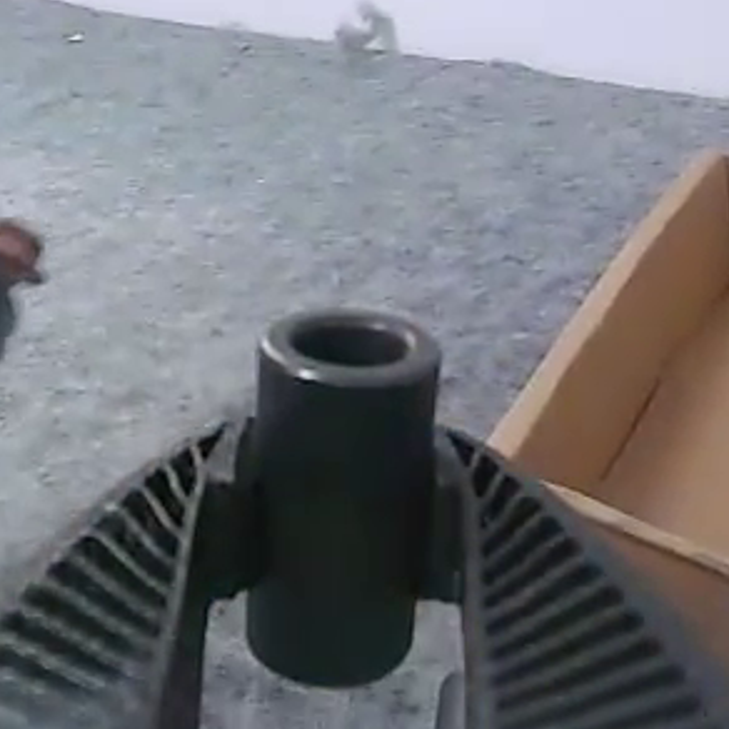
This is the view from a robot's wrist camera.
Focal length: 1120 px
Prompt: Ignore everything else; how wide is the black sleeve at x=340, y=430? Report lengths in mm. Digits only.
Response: 17

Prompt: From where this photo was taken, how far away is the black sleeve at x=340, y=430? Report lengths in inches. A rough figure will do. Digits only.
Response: 4

